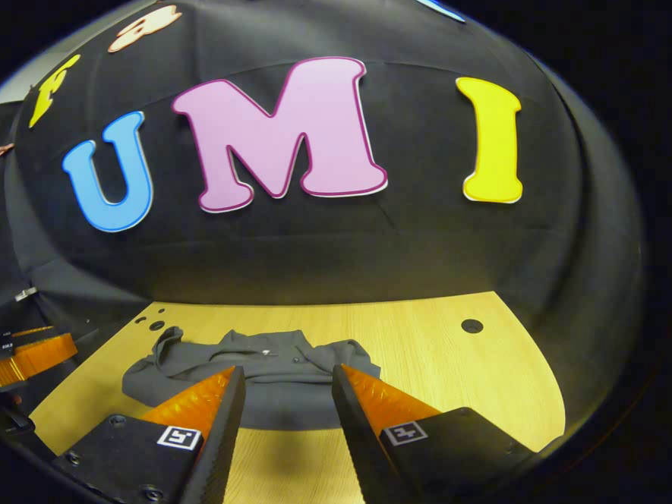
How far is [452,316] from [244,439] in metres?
0.514

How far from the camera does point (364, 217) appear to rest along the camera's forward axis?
45.5 cm

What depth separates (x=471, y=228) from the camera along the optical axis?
18.70 inches

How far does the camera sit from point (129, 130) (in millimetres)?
312

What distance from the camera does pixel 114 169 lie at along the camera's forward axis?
34.6 centimetres

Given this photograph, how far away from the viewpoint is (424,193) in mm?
430

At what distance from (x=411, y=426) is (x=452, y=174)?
0.459 metres

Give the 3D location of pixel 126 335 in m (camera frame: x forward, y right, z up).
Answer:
(0.474, -0.597, -0.279)

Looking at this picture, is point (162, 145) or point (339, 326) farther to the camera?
point (339, 326)

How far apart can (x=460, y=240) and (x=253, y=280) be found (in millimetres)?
490

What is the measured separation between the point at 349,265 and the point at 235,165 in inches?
12.85

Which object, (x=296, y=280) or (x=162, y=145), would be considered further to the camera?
(x=296, y=280)

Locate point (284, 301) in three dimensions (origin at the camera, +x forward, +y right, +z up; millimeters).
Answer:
(606, -131, -146)

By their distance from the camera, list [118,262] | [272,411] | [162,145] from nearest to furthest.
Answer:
[272,411] → [162,145] → [118,262]

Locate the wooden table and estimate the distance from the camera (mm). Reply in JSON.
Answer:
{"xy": [462, 380], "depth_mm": 334}

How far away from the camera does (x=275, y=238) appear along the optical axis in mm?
477

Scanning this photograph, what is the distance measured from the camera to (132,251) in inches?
18.46

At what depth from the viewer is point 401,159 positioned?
1.289 ft
